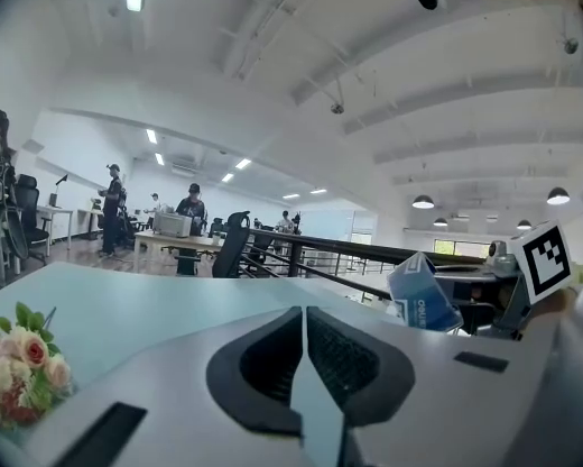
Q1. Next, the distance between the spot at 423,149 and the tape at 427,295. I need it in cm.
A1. 488.3 cm

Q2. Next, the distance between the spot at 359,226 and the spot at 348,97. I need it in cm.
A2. 350.7 cm

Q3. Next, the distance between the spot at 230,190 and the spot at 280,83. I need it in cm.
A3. 389.1 cm

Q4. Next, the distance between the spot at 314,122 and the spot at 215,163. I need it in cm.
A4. 376.6 cm

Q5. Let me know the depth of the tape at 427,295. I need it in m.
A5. 0.123 m

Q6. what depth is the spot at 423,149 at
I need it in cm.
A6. 322.0 cm

